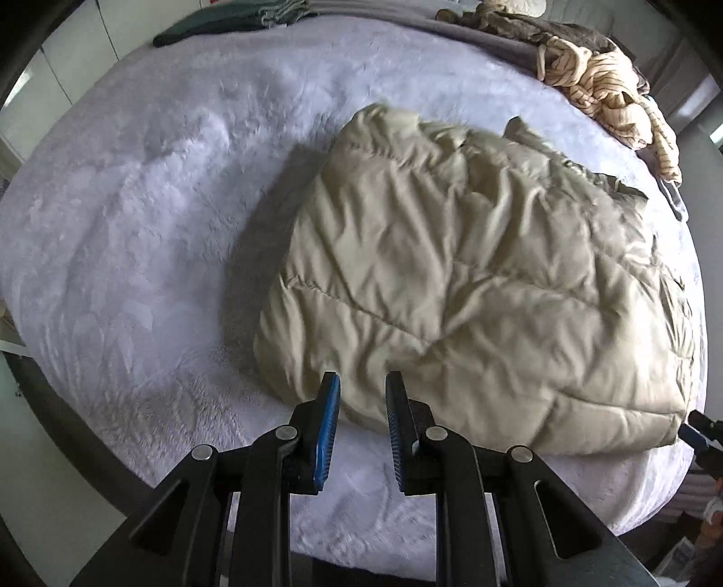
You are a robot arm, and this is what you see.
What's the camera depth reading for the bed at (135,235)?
19.0 cm
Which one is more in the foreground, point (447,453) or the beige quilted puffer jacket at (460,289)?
point (447,453)
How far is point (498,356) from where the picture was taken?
14.3 cm
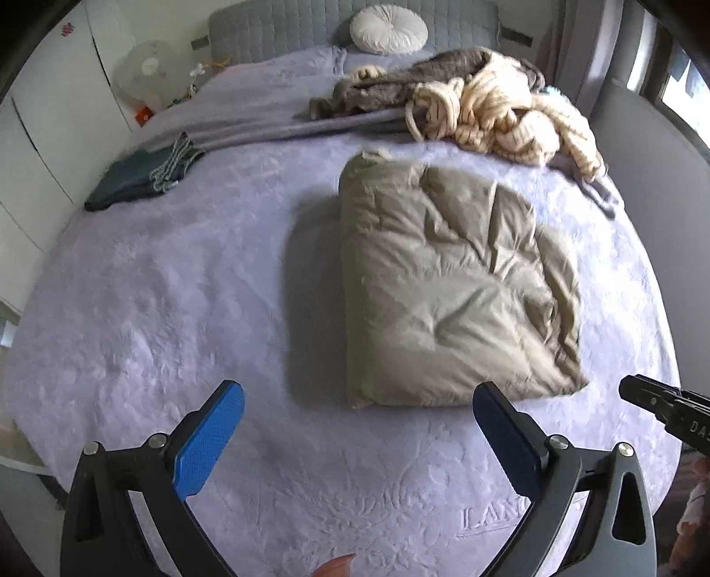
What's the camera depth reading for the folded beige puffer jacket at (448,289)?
24.9 cm
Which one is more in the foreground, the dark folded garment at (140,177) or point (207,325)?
point (207,325)
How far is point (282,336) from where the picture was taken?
34.6 cm
